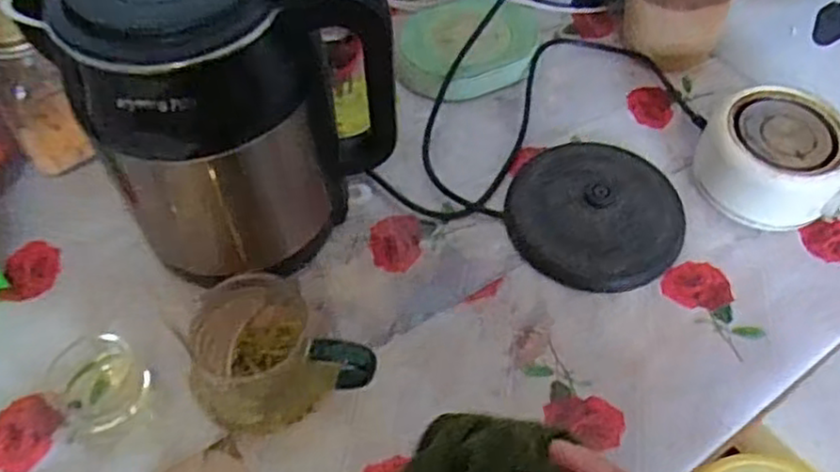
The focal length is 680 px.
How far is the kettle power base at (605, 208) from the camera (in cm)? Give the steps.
Edges: (502, 217), (686, 217)
True size ≈ 15.7 cm
Size in the image = 686 − 502 = 184 px
Depth = focal length × true size ÷ size in the image = 680 × 15.7 ÷ 184 = 58.0 cm
